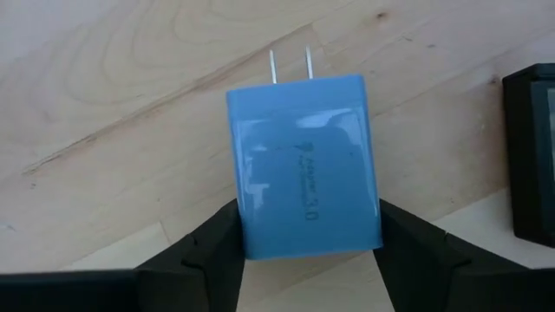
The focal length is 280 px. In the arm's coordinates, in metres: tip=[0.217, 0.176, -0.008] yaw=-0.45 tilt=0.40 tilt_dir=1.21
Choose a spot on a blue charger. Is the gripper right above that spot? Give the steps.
Blue charger: pixel (303, 165)
Where the gripper would land: (305, 207)
Offset right in the image ≈ -0.002 m
Offset up in the image ≈ 0.016 m
Image right, in the arm's axes = (cos(yaw), sin(yaw)) = (cos(-0.45), sin(-0.45)) = (0.900, -0.435)
Image up, in the arm's axes = (-sin(yaw), cos(yaw)) = (0.435, 0.900)
Move = offset right × image right + offset up × image up = -0.002 × (0.900, -0.435) + 0.016 × (0.435, 0.900) = (0.005, 0.015) m
Goal = tip + move = (0.217, 0.176) + (0.005, 0.015) = (0.222, 0.191) m
Length of the move = √(0.005² + 0.015²) = 0.016 m
Lined up (within 0.02 m)? 0.016 < 0.02, so yes
